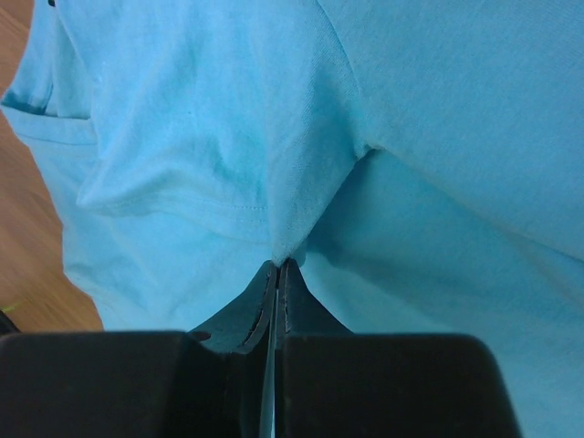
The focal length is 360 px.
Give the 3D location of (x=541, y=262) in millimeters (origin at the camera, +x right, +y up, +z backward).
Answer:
(80, -13, -115)

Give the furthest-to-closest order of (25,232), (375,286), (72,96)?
(25,232)
(72,96)
(375,286)

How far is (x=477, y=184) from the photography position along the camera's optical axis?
4.32 inches

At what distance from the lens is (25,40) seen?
0.23 meters

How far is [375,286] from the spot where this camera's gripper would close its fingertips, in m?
0.04

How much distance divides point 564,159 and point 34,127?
0.28 metres

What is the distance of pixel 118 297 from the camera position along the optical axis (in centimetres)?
26.3

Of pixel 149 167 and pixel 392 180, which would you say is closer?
pixel 392 180

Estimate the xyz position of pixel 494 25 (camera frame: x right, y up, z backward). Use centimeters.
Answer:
(5.4, 5.3, -9.7)

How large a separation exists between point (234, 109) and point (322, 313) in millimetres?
104

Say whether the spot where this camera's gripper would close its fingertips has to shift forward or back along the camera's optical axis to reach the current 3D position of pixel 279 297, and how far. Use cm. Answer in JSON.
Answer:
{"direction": "back", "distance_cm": 4.7}

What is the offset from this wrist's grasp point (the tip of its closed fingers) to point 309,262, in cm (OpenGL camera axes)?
(1.3, 0.1, -1.7)

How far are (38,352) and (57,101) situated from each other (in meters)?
0.24

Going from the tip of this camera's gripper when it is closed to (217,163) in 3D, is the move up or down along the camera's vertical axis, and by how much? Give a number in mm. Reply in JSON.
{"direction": "up", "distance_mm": 46}

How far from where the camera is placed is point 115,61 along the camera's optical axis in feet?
0.59

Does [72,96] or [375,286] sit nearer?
[375,286]

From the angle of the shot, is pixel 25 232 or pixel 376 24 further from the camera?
pixel 25 232

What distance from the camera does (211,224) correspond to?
0.18 m

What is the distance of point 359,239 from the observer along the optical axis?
0.487 feet

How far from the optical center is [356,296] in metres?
0.16

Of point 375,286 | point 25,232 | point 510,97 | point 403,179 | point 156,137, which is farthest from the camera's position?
point 25,232

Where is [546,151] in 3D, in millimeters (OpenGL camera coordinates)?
(71, 20, -100)

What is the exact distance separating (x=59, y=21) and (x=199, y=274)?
0.519ft

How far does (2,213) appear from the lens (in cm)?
34.2

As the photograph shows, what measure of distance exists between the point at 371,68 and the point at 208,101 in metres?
0.08

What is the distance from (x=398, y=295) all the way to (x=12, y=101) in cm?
26.7

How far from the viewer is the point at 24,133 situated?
0.773 ft
